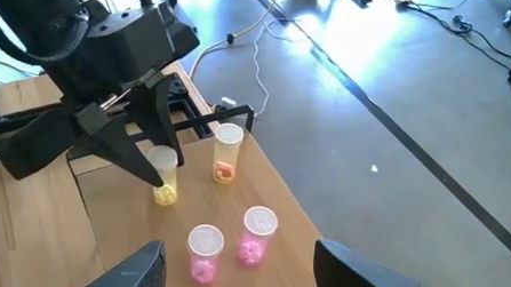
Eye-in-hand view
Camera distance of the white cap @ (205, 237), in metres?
0.274 metres or so.

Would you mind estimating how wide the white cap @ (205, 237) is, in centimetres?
That'd be about 2.6 centimetres.

